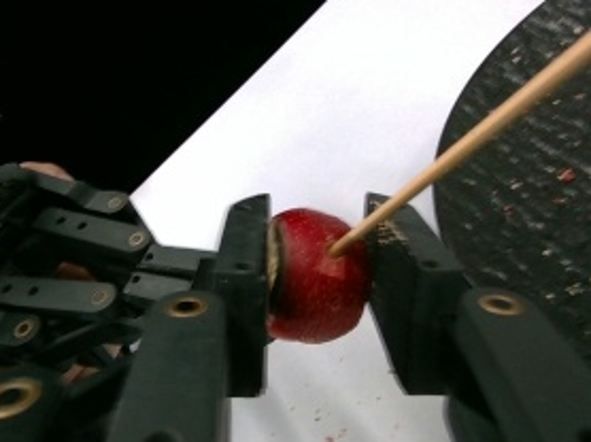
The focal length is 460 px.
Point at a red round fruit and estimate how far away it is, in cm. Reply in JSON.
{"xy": [319, 283], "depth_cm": 9.3}
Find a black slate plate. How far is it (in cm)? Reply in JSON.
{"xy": [589, 207], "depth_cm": 14.2}
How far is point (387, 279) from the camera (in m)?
0.090
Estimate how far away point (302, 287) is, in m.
0.093
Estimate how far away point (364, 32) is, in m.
0.369
